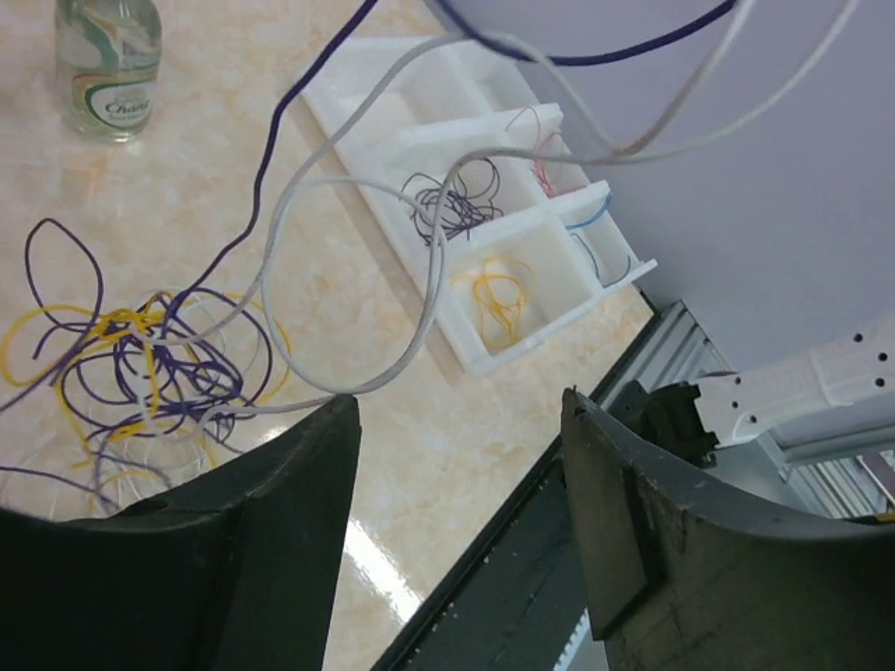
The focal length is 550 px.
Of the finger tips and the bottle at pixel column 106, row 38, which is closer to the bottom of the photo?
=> The finger tips
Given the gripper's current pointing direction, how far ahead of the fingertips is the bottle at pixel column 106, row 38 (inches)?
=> 12.4 in
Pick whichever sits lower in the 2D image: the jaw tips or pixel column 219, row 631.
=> Pixel column 219, row 631
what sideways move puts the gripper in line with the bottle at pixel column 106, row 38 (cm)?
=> Left 24.5 cm
